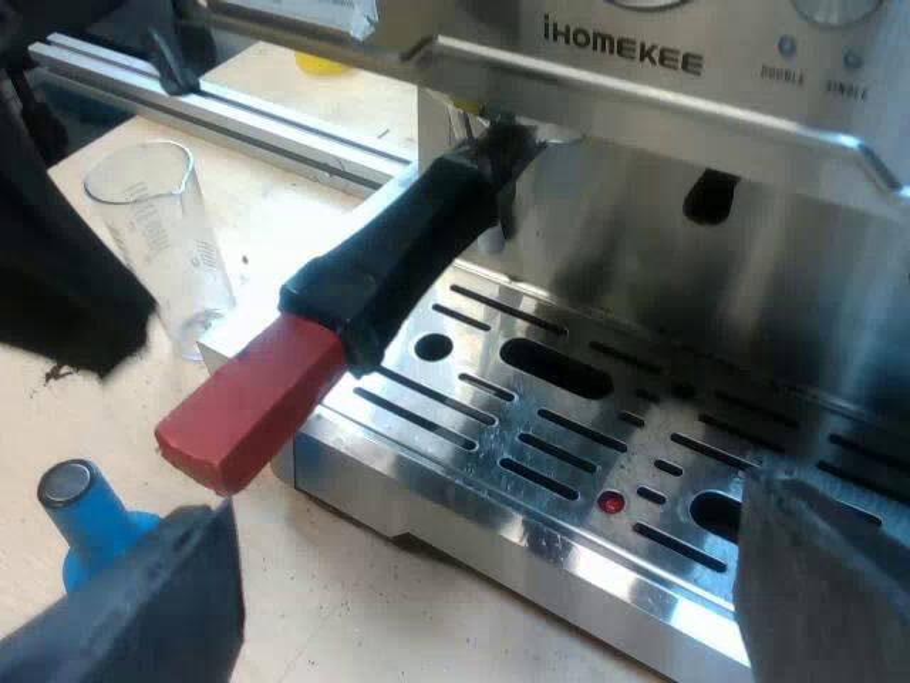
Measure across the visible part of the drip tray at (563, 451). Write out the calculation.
Physical size ≈ 13.1 cm
Edges: (540, 603), (669, 345)
Size in the image = √((669 - 540)² + (603 - 345)²) = 288 px
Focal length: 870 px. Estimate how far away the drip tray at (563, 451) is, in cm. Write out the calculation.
Distance = focal length × physical size / size in the image = 870 × 13.1 / 288 = 39.6 cm
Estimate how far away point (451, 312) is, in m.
0.426
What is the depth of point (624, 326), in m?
0.409
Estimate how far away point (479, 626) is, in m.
0.371
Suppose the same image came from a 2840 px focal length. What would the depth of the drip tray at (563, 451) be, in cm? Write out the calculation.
Distance = focal length × physical size / size in the image = 2840 × 13.1 / 288 = 129.2 cm
